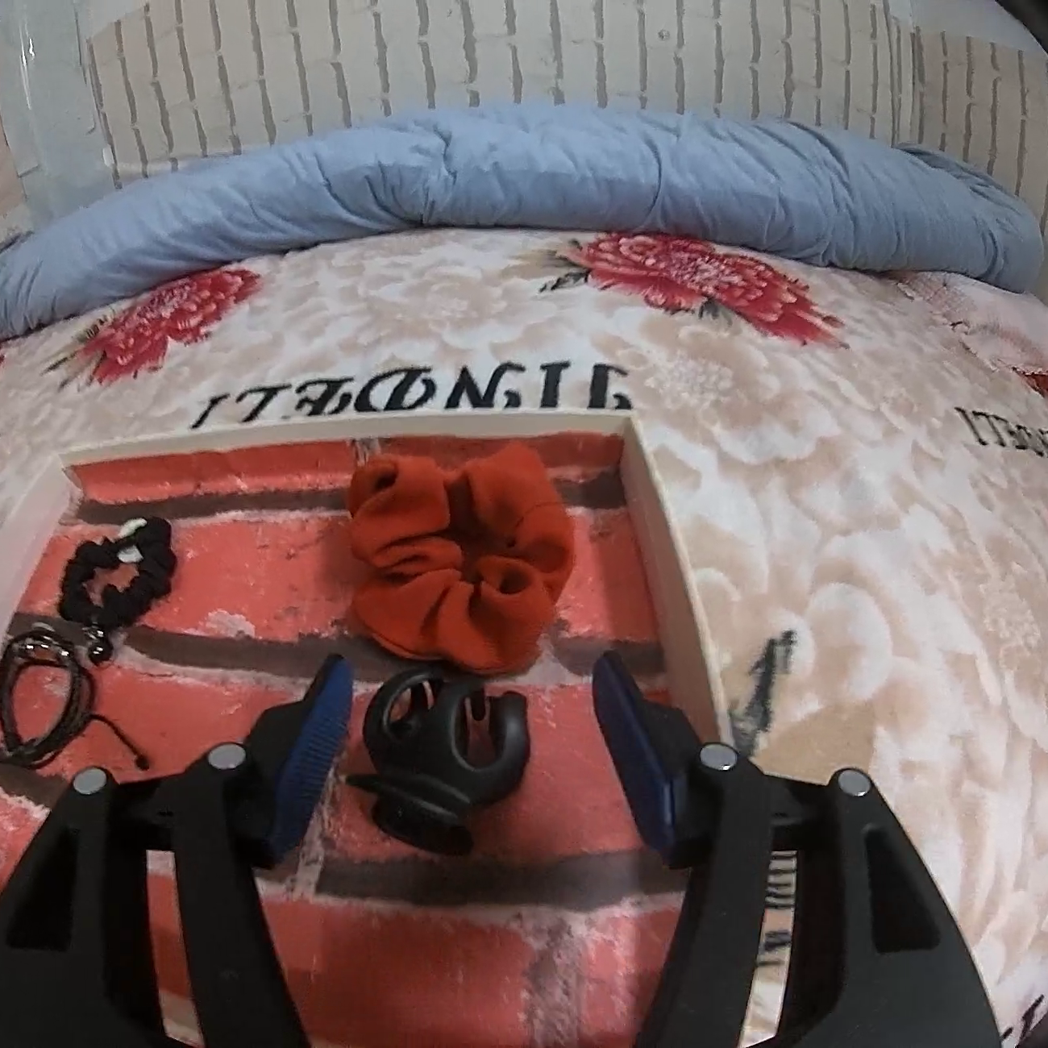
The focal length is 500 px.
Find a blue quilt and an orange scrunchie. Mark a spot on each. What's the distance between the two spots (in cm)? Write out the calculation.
Blue quilt: pixel (811, 194), depth ~ 39.7 cm
Orange scrunchie: pixel (466, 551), depth ~ 17.1 cm
Offset in the image plane ~ 59.5 cm
Depth offset = 39.7 - 17.1 = 22.6 cm
Total distance = sqrt(offset in the image plane**2 + depth offset**2) = sqrt(59.5**2 + 22.6**2) = 63.6 cm
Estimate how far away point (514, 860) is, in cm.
12.4
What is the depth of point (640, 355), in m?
0.291
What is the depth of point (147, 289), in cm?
52.5
